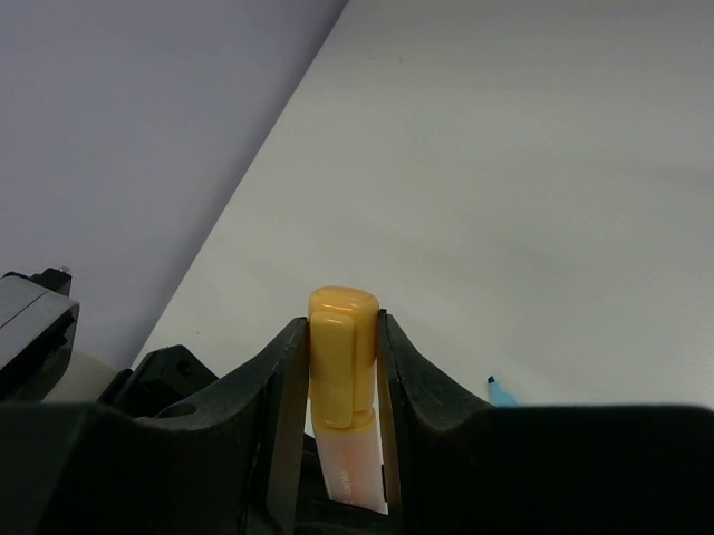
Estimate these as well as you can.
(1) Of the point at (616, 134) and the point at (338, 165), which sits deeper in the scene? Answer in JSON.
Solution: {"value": "point at (338, 165)"}
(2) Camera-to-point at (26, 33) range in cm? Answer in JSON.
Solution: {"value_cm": 45.8}
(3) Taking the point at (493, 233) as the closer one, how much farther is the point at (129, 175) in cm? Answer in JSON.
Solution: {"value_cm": 18.9}
